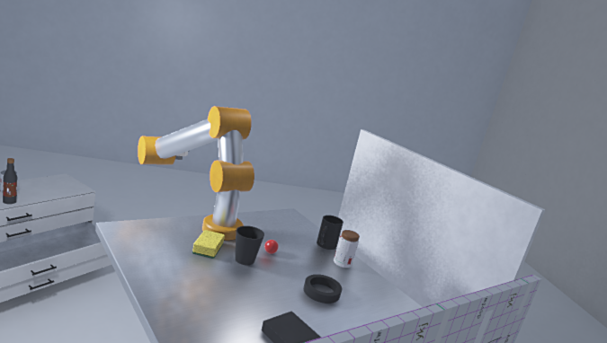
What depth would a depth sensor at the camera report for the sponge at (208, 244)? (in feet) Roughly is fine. About 4 feet.
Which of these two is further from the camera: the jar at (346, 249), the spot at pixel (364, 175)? The spot at pixel (364, 175).
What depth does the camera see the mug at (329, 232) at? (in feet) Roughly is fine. About 5 feet.
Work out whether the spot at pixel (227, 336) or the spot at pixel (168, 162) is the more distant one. The spot at pixel (168, 162).
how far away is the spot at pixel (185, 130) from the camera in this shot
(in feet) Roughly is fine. About 5 feet.
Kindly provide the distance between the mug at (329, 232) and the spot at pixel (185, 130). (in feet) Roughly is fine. About 2 feet.
